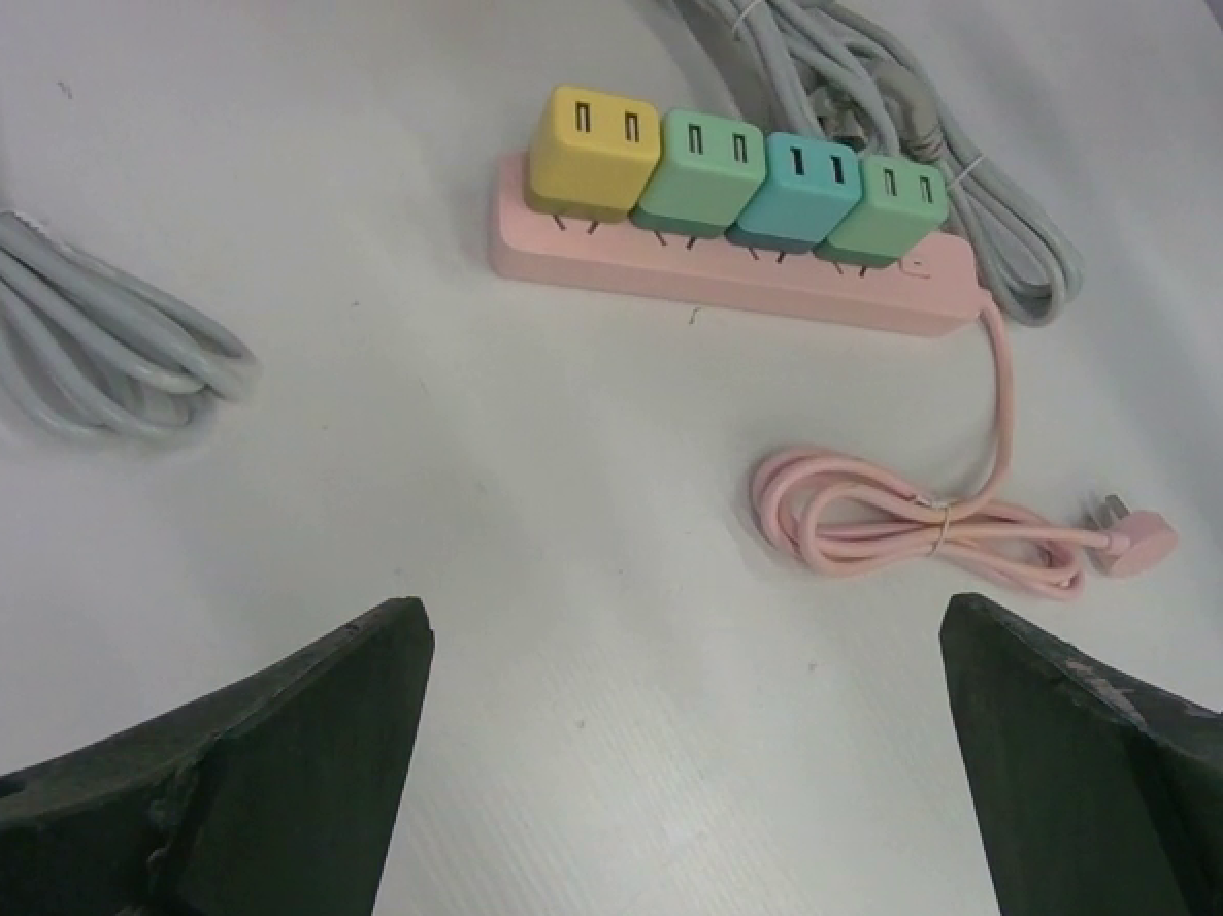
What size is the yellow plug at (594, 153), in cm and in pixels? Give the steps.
Physical size ≈ 4.6 cm
Opposite edges: (580, 218), (607, 93)
Apparent size = √((607 - 580)² + (218 - 93)²) = 128 px
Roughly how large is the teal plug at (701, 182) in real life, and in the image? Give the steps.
Physical size ≈ 4.7 cm
Opposite edges: (684, 234), (724, 117)
Apparent size = √((724 - 684)² + (234 - 117)²) = 124 px
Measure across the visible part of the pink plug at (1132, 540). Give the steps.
Physical size ≈ 3.5 cm
Opposite edges: (1118, 576), (1145, 511)
Apparent size = √((1145 - 1118)² + (576 - 511)²) = 70 px
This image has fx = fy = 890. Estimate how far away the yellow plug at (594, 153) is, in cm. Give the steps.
Distance from the camera = focal length × physical size / apparent size = 890 × 4.6 / 128 = 32.0 cm
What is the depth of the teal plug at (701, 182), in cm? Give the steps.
Distance from the camera = focal length × physical size / apparent size = 890 × 4.7 / 124 = 33.7 cm
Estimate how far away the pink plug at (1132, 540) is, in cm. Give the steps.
Distance from the camera = focal length × physical size / apparent size = 890 × 3.5 / 70 = 44.5 cm
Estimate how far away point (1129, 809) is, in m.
0.085
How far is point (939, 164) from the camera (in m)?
0.425
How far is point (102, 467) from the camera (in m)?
0.285
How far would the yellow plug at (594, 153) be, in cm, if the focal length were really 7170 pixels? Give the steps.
Distance from the camera = focal length × physical size / apparent size = 7170 × 4.6 / 128 = 257.7 cm
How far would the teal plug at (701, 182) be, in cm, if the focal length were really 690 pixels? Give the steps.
Distance from the camera = focal length × physical size / apparent size = 690 × 4.7 / 124 = 26.2 cm
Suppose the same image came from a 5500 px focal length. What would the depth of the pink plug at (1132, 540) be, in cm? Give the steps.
Distance from the camera = focal length × physical size / apparent size = 5500 × 3.5 / 70 = 275.0 cm
